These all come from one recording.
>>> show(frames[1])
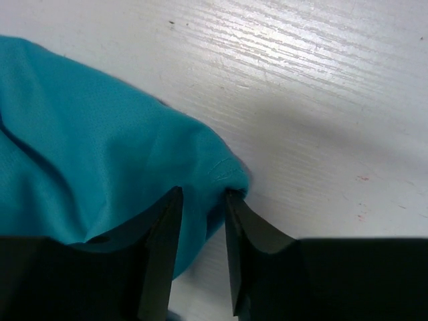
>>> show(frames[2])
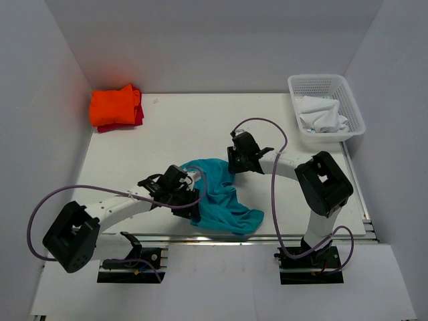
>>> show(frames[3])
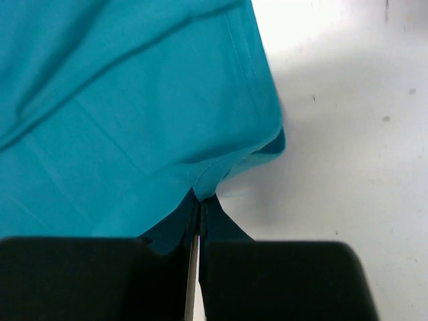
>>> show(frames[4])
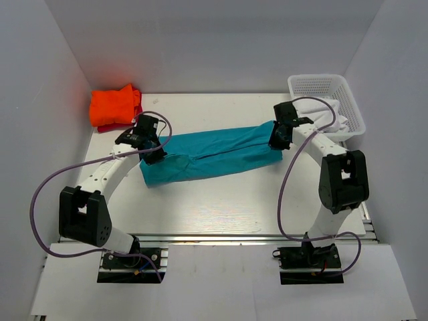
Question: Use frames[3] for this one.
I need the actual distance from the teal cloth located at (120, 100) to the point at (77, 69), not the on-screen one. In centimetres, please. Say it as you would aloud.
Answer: Four centimetres.

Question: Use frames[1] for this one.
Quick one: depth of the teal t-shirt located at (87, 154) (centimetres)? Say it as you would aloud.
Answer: Fifteen centimetres.

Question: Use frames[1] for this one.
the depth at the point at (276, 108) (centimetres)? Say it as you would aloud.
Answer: Thirteen centimetres.

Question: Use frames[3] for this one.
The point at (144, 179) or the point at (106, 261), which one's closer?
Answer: The point at (106, 261).

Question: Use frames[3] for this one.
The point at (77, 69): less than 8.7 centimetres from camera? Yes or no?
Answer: No.

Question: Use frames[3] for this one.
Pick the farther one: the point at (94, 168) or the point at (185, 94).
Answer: The point at (94, 168).

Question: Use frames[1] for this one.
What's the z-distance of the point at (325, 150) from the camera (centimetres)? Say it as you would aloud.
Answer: Thirteen centimetres.

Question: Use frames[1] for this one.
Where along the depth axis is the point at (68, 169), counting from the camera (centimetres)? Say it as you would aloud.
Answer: Sixteen centimetres.

